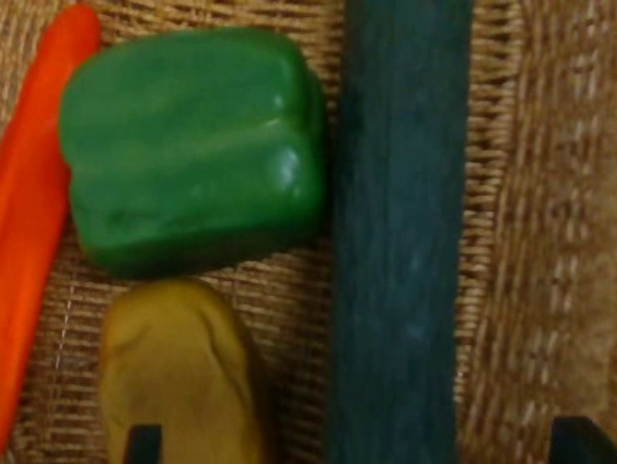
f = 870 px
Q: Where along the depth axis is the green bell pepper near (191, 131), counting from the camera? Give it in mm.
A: roughly 249 millimetres
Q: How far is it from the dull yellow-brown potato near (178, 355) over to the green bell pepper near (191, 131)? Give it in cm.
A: roughly 6.4 centimetres
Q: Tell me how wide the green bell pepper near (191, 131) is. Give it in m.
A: roughly 0.076 metres
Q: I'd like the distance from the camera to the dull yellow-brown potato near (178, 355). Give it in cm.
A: roughly 25.3 centimetres
